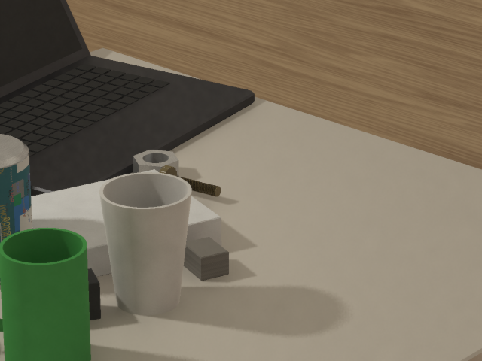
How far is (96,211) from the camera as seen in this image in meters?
1.625

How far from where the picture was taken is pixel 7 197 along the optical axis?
1.529 metres

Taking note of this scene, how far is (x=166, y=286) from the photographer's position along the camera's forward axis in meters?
1.501

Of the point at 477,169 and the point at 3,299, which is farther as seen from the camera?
the point at 477,169

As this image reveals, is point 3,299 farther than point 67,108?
No

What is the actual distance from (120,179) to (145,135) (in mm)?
318

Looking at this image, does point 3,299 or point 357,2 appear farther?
point 357,2

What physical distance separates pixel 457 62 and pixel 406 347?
2.797 meters

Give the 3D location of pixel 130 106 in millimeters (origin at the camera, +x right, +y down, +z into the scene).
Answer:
(-112, -75, 1906)

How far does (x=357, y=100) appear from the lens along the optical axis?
398.2 cm

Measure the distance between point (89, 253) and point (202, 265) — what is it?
9.3cm

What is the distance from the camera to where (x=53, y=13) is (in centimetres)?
202.2

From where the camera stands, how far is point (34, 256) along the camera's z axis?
56.57 inches

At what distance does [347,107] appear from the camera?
12.931 ft

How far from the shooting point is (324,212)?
1694 mm

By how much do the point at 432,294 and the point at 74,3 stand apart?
3151mm

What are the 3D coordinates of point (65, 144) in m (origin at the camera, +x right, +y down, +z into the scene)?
(-0.169, -0.034, 1.811)
